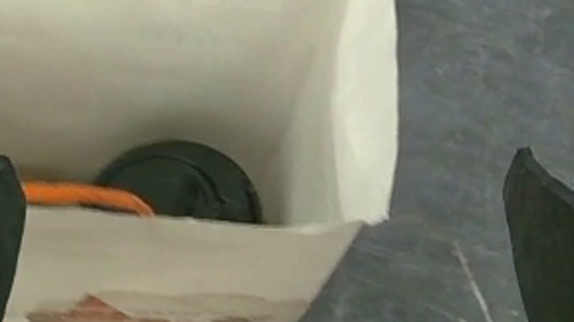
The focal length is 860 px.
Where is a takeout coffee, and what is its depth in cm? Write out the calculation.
Position in the image: (179, 181)
Endpoints: (101, 171), (253, 186)
Size in the image = √((253 − 101)² + (186 − 171)²) = 153 px
Actual size ≈ 7.7 cm
Distance = focal length × actual size ÷ size in the image = 860 × 7.7 ÷ 153 = 43.3 cm
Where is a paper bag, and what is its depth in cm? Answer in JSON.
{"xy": [88, 26], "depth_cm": 36.3}
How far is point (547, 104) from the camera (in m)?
0.613
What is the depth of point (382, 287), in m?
0.529
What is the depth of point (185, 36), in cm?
36.9
